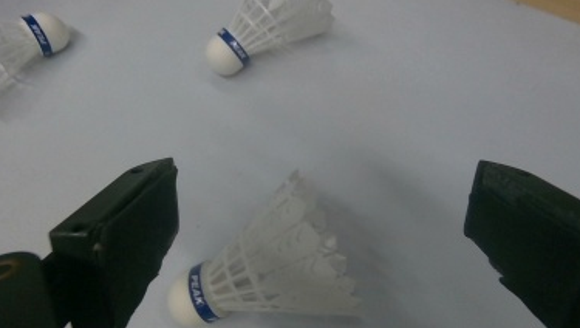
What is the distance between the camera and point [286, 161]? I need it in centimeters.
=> That's 19.8 cm.
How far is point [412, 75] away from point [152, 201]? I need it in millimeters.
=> Close to 197 mm.
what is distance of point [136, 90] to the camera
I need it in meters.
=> 0.222 m or so.
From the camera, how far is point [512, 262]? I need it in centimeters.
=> 7.5 cm.
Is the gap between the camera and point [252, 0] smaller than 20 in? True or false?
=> True
